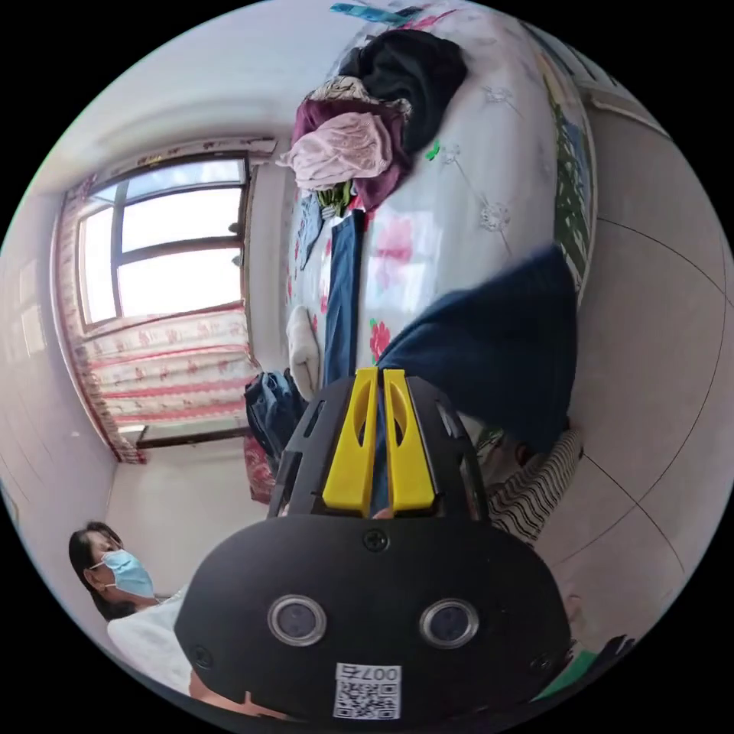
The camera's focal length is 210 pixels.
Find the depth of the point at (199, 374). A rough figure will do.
About 183 centimetres.
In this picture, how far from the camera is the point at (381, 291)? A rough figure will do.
The point at (381, 291) sits about 41 centimetres away.
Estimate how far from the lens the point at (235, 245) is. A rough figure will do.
Looks like 170 centimetres.
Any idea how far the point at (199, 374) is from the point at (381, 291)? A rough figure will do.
My estimate is 228 centimetres.
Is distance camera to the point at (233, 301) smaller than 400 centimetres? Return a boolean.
true
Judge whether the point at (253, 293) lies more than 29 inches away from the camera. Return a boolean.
true
